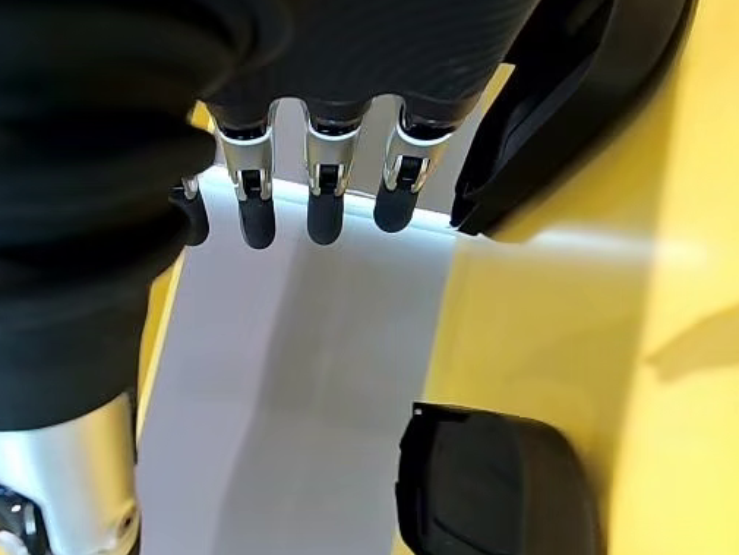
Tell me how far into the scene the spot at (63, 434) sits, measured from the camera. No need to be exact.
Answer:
2 inches.
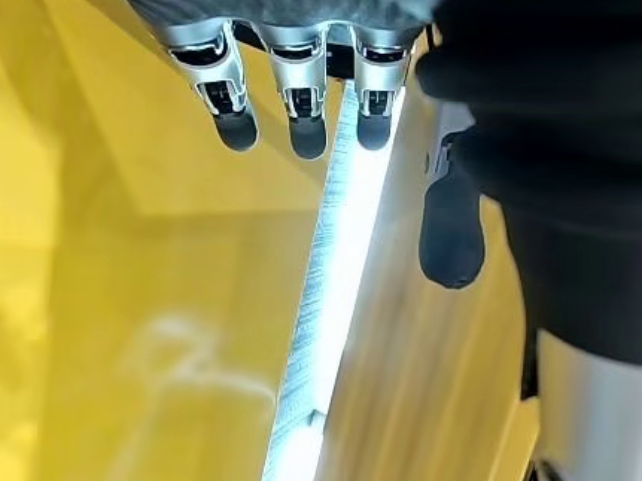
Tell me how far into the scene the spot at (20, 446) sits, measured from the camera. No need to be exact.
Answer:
13 inches.
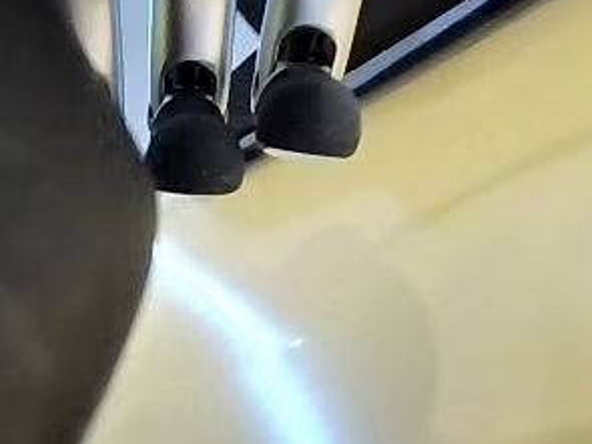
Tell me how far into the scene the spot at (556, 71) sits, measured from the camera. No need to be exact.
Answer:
8 inches.
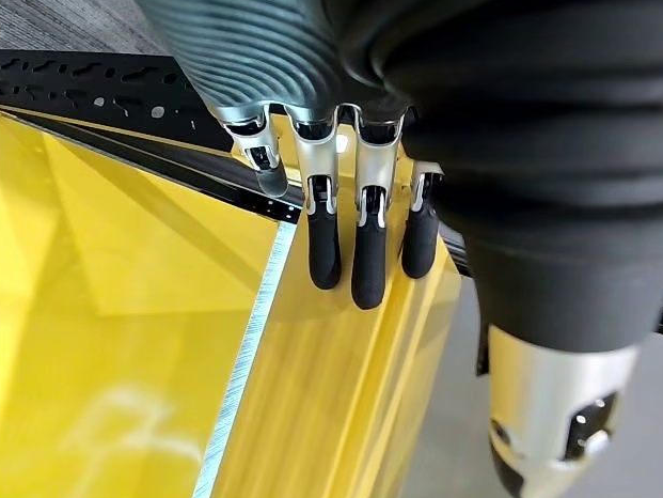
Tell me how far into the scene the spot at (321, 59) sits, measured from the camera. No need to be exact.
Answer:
3 inches.
